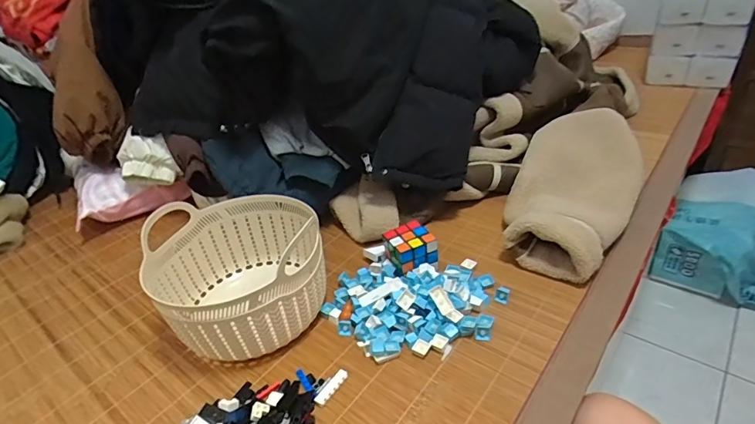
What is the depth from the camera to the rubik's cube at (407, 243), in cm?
65.3
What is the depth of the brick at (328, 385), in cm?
50.8
